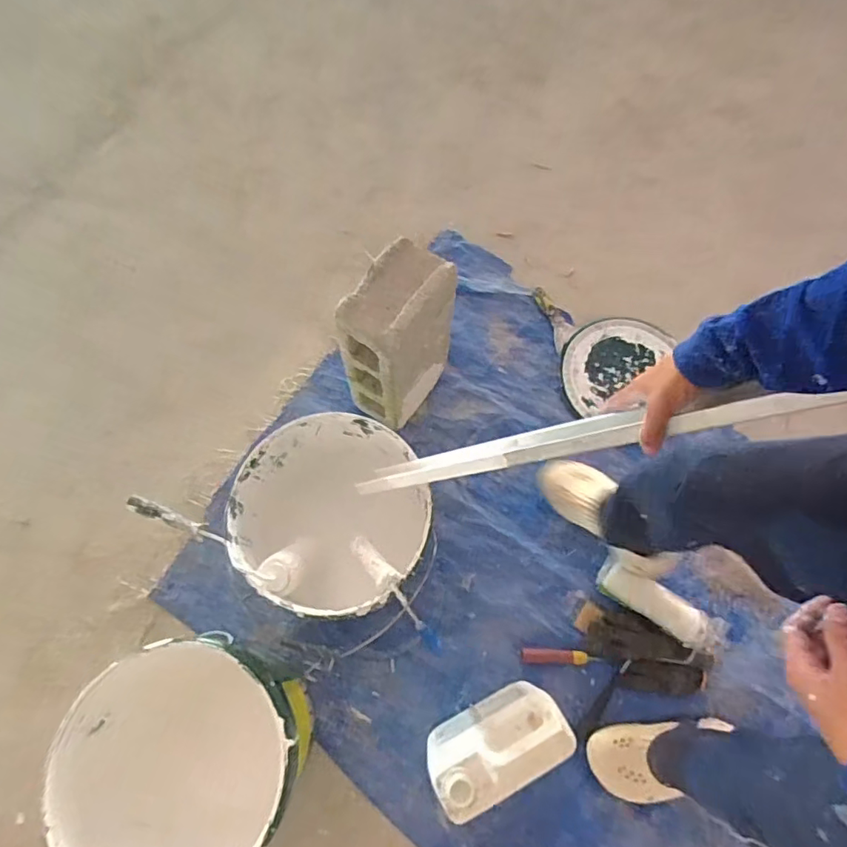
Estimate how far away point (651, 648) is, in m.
0.968
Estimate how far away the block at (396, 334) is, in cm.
102.9
